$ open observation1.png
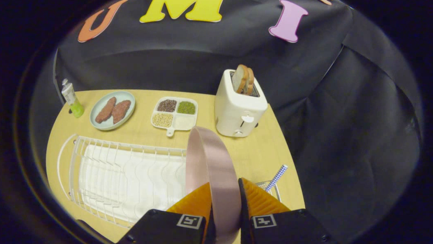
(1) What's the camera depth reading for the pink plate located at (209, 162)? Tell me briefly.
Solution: About 4.4 inches from the camera.
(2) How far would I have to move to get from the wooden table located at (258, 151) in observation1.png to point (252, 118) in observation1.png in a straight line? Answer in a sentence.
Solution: It comes to 6.1 inches.
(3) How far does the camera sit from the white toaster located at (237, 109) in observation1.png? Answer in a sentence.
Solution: The white toaster located at (237, 109) in observation1.png sits about 14.8 inches away.
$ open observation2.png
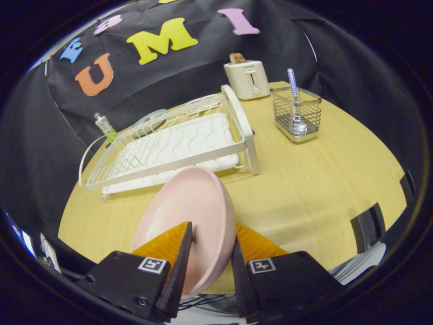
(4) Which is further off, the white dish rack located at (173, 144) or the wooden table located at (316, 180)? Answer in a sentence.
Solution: The white dish rack is more distant.
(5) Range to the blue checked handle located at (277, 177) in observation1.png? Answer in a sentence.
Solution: It's roughly 8.9 inches from the lens.
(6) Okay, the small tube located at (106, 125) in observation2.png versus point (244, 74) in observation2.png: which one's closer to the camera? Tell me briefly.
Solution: Looks like point (244, 74) in observation2.png.
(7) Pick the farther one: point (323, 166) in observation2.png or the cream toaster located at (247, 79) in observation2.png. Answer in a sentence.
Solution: The cream toaster located at (247, 79) in observation2.png is deeper.
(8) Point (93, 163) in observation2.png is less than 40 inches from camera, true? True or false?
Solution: true
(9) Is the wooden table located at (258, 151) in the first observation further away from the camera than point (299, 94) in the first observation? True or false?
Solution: false
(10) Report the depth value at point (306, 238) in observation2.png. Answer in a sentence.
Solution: It's 5.2 inches away.
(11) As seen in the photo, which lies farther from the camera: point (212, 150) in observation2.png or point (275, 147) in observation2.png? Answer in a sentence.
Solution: Point (275, 147) in observation2.png lies farther out.
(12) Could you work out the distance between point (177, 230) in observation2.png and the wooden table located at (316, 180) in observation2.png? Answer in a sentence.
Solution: It comes to 8.6 inches.
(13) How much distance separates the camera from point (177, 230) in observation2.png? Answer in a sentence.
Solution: Its depth is about 4.7 inches.
